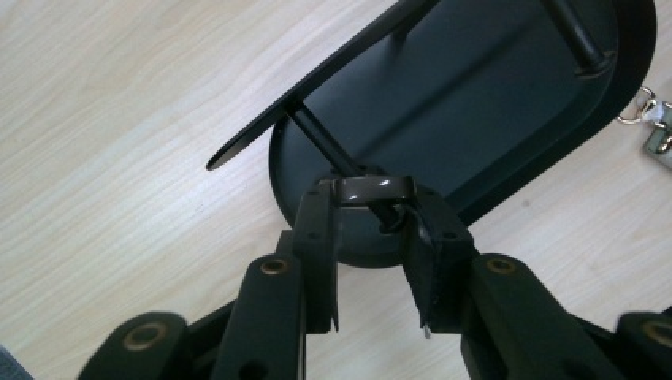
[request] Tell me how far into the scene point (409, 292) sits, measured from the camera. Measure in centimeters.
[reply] Approx. 28.1 centimeters.
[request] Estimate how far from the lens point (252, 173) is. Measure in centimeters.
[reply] Approx. 26.3 centimeters.
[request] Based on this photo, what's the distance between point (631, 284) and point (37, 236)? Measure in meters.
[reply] Approx. 0.482 meters.
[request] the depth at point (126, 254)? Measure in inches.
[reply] Approx. 10.5 inches.
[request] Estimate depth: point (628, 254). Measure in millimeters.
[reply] Approx. 287 millimeters.
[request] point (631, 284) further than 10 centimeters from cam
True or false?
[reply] True.
